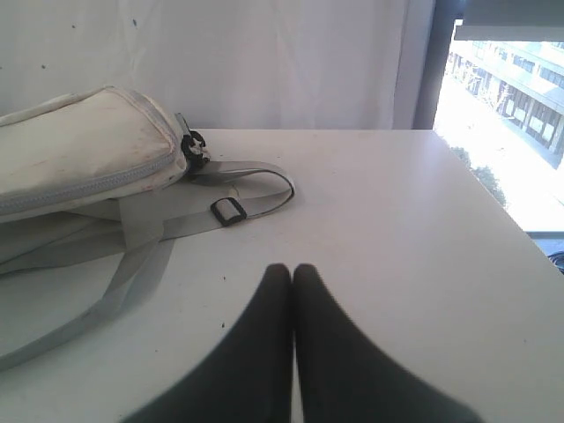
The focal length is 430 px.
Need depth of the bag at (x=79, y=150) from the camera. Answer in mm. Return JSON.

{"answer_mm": 441}

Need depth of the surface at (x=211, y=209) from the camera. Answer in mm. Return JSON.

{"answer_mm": 516}

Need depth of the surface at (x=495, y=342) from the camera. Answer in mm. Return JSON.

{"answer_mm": 352}

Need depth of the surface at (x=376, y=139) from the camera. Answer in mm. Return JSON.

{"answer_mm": 723}

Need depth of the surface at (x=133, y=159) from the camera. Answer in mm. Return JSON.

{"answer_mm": 445}

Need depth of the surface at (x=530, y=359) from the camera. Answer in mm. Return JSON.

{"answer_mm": 338}

